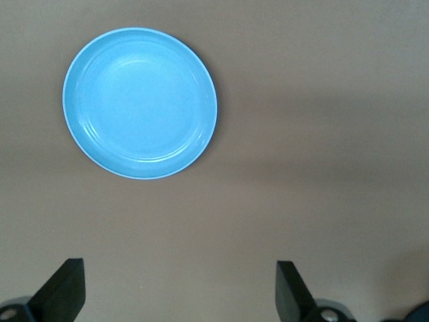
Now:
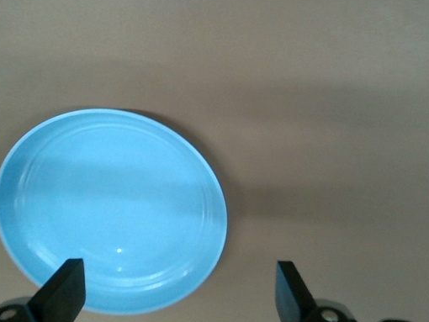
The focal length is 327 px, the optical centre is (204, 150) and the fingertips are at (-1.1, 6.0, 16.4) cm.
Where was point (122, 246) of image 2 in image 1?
[144, 134]
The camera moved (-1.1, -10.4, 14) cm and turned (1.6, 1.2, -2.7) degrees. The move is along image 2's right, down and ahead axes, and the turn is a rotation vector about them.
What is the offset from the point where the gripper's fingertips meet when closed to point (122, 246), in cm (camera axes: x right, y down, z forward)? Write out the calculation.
In image 1: (144, 134)
Lens distortion: small
With the camera's turn undone = (144, 134) rotated by (-1.6, -1.2, 2.7) degrees = (138, 140)
Parallax in y = 140 - 246 = -106 px
Pixels from centre = 140 - 150 = -10 px
Depth = (focal length · move down - pixels from centre · move ahead) / parallax = (327 · (-10.4) - (-10) · 14) / (-106) = (-3400.8 - (-140)) / (-106) = -3260.8 / (-106) = 30.8 cm
Right of the camera ≈ -7.8 cm
Down from the camera ≈ 9.2 cm
Offset = (right, down, depth) - fingertips = (-7.8, 9.2, 30.8) - (-1.1, 6.0, 16.4) = (-6.7, 3.2, 14.4) cm
Would closing now pinch that exact spot? no
